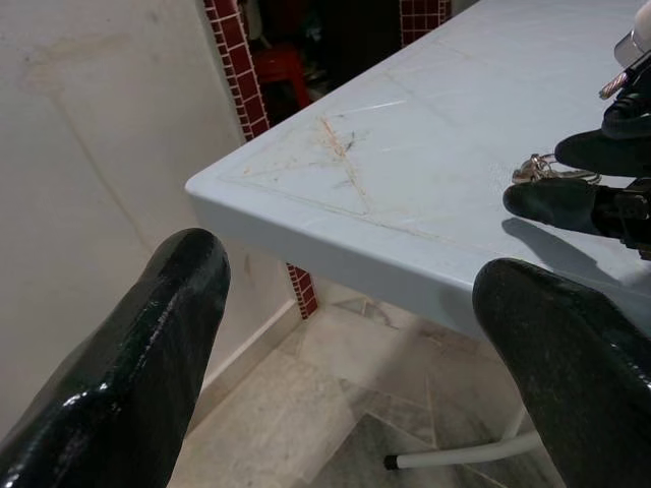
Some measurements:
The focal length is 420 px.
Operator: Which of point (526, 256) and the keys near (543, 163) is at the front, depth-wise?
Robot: point (526, 256)
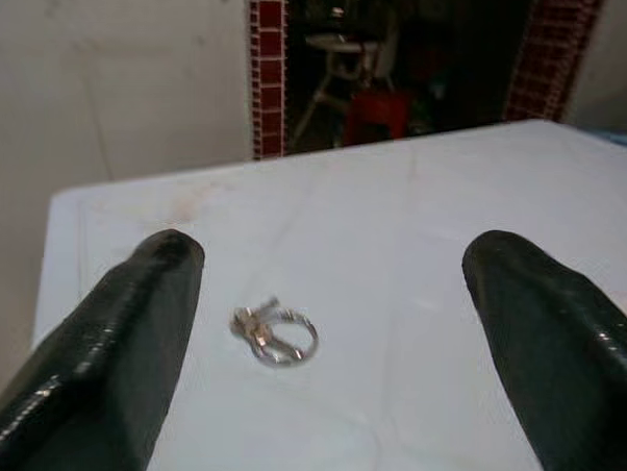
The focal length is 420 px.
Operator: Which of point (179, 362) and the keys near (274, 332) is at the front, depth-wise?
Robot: point (179, 362)
